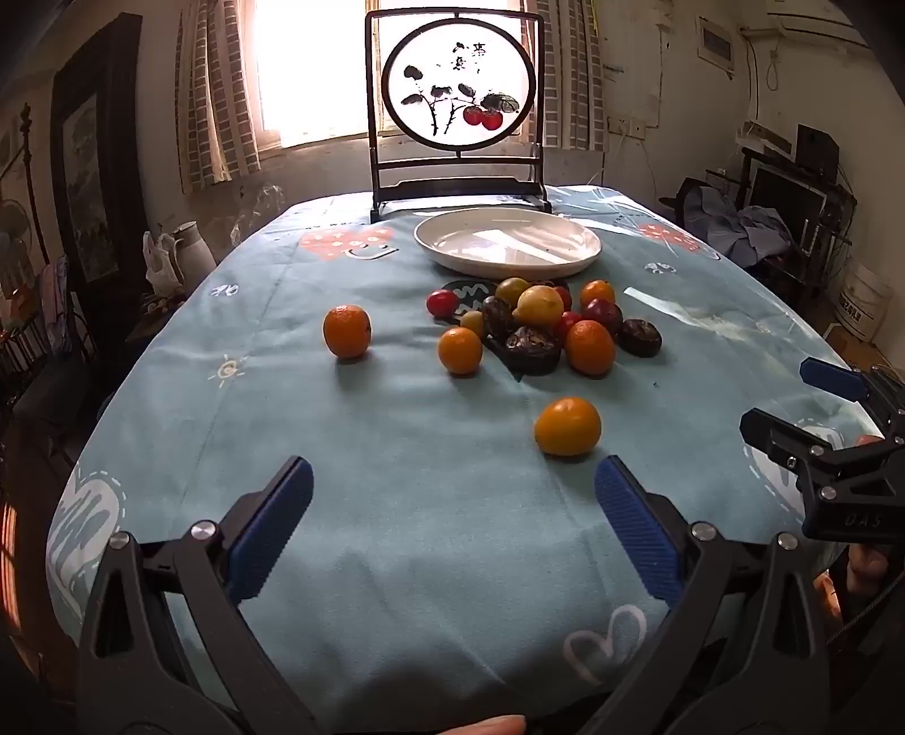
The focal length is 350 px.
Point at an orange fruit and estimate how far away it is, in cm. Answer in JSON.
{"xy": [347, 325], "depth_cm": 27.3}
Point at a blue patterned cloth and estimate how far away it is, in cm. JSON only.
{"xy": [453, 578], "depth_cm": 14.5}
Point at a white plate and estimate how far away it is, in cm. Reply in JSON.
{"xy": [482, 241], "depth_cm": 48.7}
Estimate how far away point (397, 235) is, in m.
0.525
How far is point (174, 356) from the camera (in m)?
0.291
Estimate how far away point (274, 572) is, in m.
0.141
